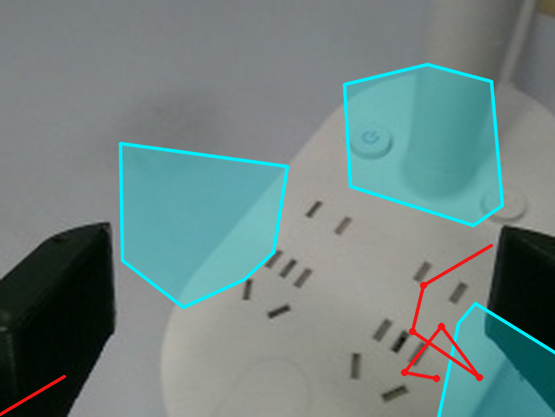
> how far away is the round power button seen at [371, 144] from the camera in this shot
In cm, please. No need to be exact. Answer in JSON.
{"answer_cm": 19}
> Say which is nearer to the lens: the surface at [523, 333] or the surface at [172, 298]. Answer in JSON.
{"answer": "surface at [523, 333]"}
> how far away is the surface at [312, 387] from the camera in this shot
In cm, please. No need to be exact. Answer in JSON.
{"answer_cm": 15}
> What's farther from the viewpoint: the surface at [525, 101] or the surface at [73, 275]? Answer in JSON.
{"answer": "surface at [525, 101]"}
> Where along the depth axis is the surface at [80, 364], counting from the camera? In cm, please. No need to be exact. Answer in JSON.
{"answer_cm": 8}
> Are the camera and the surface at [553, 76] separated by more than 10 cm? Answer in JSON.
{"answer": true}
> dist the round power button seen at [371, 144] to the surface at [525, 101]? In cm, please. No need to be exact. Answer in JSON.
{"answer_cm": 6}
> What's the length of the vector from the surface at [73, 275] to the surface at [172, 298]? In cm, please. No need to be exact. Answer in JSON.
{"answer_cm": 14}
